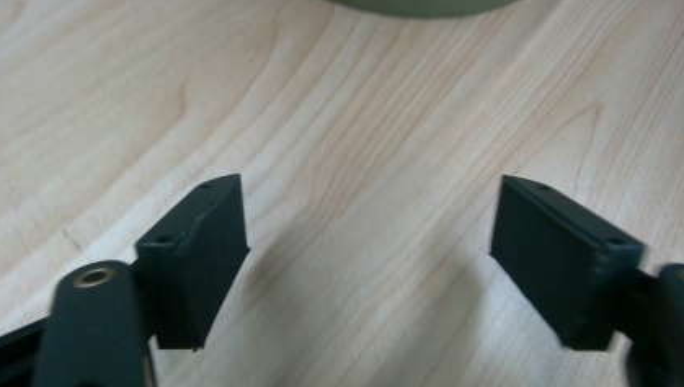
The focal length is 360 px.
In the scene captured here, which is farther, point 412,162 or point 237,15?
point 237,15

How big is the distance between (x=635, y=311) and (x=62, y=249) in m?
0.15

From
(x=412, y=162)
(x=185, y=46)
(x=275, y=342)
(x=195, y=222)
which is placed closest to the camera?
(x=195, y=222)

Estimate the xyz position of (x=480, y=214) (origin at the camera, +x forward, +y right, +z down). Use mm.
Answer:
(120, 47, 7)

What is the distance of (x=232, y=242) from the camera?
0.09 meters

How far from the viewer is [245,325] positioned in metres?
0.10

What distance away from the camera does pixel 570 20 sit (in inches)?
6.43

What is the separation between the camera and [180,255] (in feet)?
0.22

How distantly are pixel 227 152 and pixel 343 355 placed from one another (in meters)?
0.08

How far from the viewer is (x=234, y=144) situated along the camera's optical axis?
0.432ft

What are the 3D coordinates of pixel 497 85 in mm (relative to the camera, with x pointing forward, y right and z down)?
(144, 63, -44)

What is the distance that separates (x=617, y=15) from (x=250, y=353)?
213 millimetres

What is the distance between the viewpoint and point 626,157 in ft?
0.43

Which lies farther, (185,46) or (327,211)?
(185,46)

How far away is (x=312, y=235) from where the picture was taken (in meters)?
0.12

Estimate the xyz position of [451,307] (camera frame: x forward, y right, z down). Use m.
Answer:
(0.107, 0.033, 0.035)

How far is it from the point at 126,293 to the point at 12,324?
0.242 feet

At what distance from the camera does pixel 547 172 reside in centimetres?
12.7

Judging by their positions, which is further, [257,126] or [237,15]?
[237,15]

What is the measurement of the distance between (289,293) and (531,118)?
0.367 ft

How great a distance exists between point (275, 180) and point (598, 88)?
136 millimetres

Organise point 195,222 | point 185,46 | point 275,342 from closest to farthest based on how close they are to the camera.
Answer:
1. point 195,222
2. point 275,342
3. point 185,46

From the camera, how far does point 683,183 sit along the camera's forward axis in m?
0.13
